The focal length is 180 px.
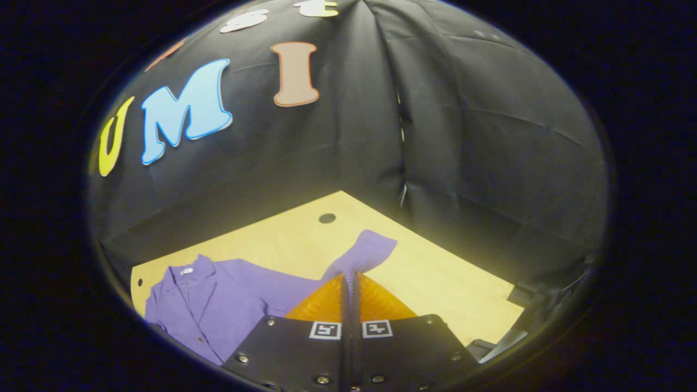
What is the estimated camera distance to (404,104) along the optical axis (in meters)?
0.531

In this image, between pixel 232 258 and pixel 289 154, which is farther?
pixel 289 154

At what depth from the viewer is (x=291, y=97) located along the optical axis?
434mm

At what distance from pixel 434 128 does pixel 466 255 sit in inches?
23.31

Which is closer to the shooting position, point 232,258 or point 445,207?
point 232,258

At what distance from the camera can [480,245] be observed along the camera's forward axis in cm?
53.7

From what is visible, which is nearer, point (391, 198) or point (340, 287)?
point (340, 287)

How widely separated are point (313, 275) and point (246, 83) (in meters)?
0.609

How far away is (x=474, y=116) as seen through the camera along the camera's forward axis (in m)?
0.384

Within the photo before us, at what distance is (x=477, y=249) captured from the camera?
0.552 m

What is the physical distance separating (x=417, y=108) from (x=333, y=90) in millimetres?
300

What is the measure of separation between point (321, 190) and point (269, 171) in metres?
0.216

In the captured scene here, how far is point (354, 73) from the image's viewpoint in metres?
0.465

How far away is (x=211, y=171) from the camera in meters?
0.393

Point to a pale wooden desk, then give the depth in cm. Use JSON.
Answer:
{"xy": [446, 283], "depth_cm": 27.2}

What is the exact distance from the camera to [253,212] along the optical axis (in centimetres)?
52.7

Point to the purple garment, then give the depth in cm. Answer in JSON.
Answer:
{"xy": [228, 305], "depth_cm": 21.6}

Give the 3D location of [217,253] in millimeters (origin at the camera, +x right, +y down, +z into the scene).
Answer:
(-389, 180, 387)

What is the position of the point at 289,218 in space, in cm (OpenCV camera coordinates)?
(-19.3, 6.7, 54.0)
